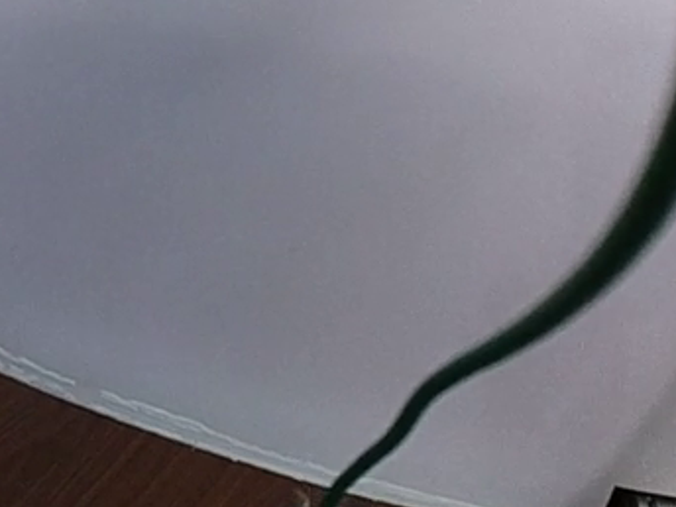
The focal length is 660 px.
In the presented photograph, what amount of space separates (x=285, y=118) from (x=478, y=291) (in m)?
0.19

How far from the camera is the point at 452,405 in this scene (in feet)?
1.68

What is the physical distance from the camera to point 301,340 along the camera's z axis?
0.53 metres

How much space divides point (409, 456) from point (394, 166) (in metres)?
0.24

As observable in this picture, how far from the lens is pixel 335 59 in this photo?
0.46 metres

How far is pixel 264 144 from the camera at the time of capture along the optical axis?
49.1 centimetres

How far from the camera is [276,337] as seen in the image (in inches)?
20.97

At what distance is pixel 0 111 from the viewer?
21.27 inches

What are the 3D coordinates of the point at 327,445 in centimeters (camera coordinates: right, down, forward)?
(-0.8, 16.3, 54.9)

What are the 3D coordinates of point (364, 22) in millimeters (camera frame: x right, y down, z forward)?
(20, -163, 449)

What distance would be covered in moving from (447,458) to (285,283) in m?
0.20

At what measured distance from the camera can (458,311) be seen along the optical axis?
0.49 meters

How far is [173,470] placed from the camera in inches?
18.50

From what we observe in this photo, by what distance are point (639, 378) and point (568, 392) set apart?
0.187ft

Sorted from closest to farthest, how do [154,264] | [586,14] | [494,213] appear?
[586,14] < [494,213] < [154,264]

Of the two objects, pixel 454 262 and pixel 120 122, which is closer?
pixel 454 262

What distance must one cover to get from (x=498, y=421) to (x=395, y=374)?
9.1 cm

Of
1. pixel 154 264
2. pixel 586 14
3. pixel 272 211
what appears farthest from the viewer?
pixel 154 264

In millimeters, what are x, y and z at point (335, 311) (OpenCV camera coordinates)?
(-2, 45, 514)

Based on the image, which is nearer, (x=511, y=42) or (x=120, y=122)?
(x=511, y=42)

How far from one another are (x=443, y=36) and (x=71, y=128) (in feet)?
1.04

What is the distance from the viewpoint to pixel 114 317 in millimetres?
567

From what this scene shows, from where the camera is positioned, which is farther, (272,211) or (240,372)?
(240,372)
